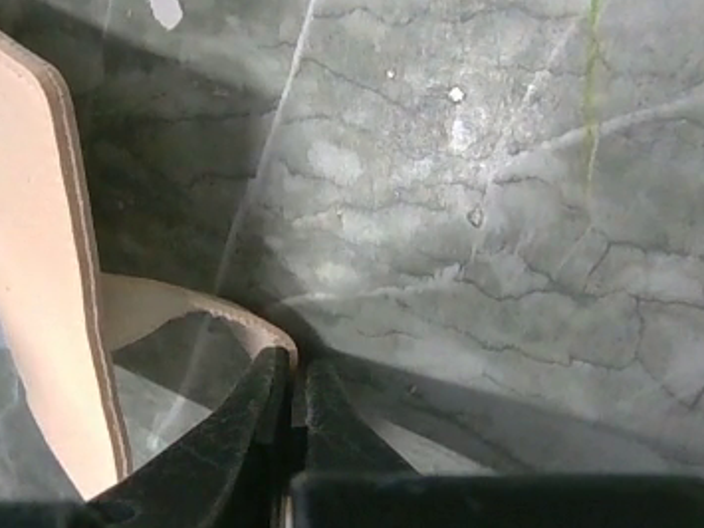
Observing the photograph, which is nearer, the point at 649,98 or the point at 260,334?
the point at 649,98

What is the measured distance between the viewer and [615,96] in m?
0.096

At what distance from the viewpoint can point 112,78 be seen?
0.148 m

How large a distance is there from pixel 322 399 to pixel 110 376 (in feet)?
0.143

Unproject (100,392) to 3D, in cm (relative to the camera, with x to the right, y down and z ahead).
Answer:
(-4.4, 2.2, 13.4)

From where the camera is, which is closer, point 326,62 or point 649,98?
point 649,98

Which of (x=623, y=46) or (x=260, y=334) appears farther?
(x=260, y=334)

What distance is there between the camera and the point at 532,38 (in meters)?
0.099

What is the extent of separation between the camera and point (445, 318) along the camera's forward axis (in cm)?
12.8

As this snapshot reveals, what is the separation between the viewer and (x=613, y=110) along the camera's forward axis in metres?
0.097

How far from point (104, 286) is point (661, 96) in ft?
0.395

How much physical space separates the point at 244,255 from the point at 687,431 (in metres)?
0.082

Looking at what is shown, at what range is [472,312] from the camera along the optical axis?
0.124 metres

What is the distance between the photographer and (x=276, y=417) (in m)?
0.109

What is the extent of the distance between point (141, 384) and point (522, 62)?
0.131 m

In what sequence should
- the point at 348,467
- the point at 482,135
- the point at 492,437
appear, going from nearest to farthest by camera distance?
the point at 348,467
the point at 482,135
the point at 492,437

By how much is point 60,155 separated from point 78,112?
0.172 ft

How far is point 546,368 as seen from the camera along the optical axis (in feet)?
0.395

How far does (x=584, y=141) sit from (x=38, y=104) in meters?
0.074

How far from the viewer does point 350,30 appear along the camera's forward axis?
113 millimetres

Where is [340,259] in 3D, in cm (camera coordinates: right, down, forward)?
(-0.2, -0.1, 13.5)

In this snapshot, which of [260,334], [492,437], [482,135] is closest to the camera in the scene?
[482,135]

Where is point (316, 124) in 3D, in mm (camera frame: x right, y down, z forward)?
(-6, -22, 124)
